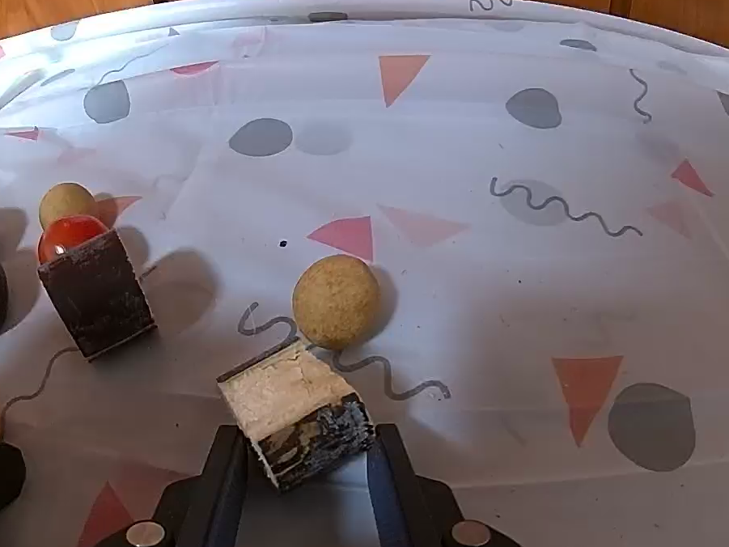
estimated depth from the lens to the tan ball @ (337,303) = 0.139m.
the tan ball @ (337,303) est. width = 0.027m.
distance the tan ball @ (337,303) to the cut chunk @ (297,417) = 0.042m.
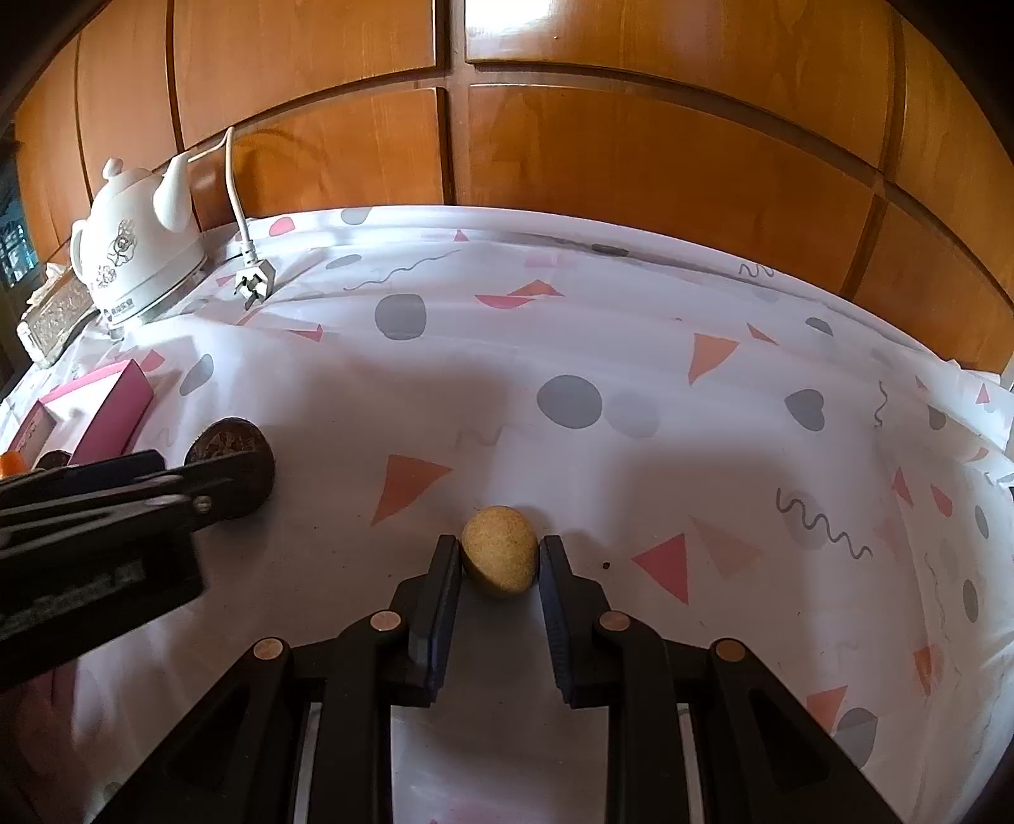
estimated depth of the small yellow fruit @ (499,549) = 0.109m.
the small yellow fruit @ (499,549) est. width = 0.023m.
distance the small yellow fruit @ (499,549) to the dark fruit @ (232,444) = 0.111m.
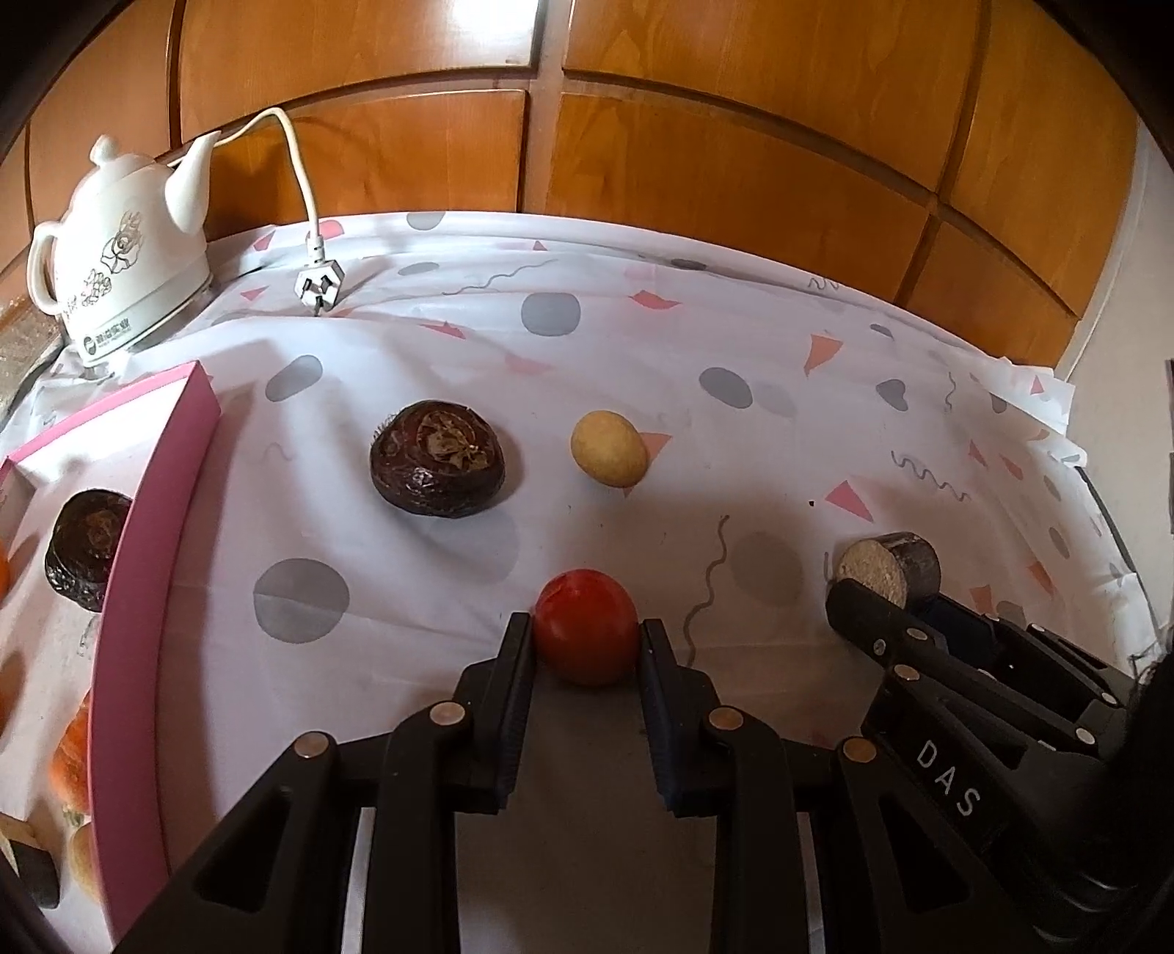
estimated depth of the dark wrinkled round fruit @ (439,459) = 0.132m.
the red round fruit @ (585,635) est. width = 0.026m.
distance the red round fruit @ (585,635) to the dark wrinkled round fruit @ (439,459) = 0.069m.
